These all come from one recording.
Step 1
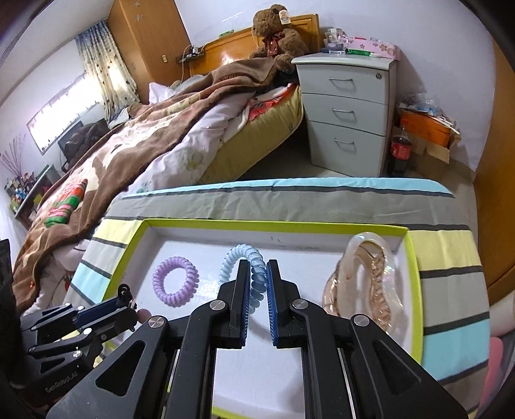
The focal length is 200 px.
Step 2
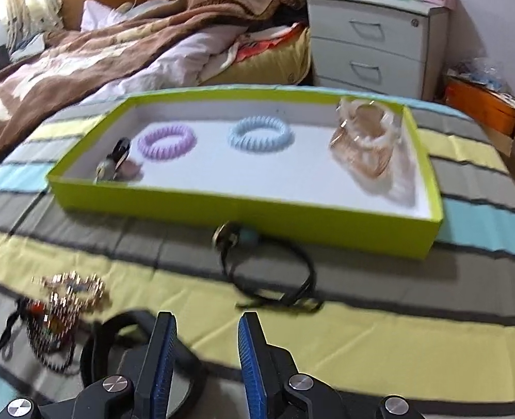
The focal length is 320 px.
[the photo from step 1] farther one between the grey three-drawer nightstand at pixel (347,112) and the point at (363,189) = The grey three-drawer nightstand at pixel (347,112)
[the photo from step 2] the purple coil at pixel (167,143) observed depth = 0.283 meters
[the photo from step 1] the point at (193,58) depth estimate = 1.440 meters
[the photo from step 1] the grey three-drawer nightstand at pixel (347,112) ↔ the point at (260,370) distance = 0.858 meters
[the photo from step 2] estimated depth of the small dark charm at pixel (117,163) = 0.241 meters
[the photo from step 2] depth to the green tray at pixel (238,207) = 0.178 meters
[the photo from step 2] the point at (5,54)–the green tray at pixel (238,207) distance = 2.690 meters
